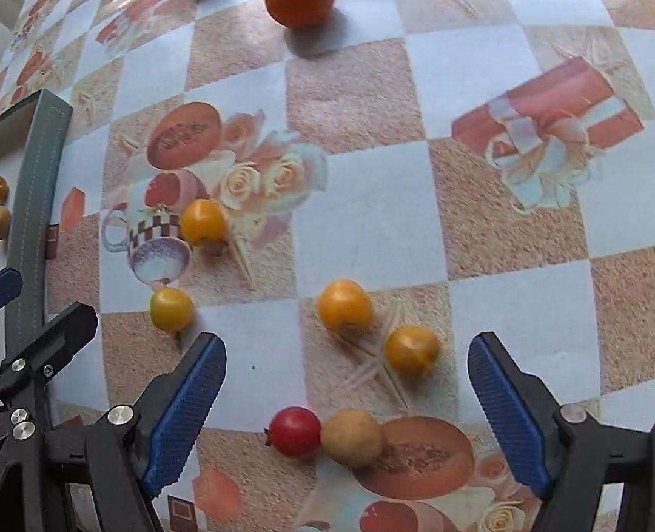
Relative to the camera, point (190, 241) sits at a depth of 0.170 meters.
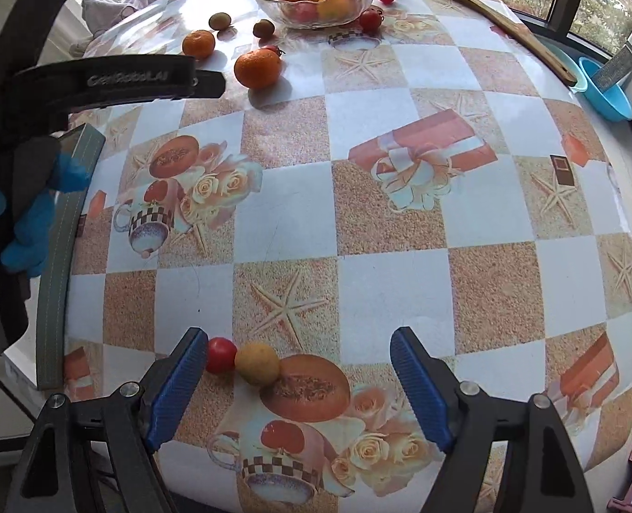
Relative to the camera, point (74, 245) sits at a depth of 0.212 meters.
